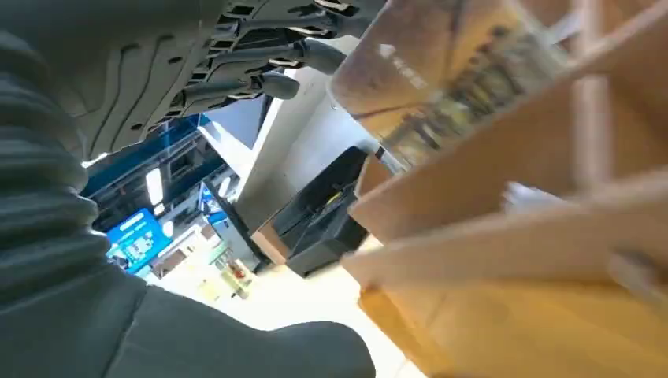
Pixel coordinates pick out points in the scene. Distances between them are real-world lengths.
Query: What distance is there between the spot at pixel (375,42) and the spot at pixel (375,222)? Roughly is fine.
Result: Around 3 inches.
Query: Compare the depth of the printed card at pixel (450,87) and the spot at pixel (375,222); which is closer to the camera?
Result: The printed card at pixel (450,87).
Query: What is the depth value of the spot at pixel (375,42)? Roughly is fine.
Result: 3 inches, roughly.
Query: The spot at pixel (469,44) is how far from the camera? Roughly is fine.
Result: The depth is 3 inches.
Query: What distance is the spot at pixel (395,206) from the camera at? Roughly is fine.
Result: It's about 5 inches away.
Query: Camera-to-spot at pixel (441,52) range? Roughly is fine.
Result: 3 inches from the camera.
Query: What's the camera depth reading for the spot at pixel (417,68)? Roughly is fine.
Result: Somewhere near 3 inches.
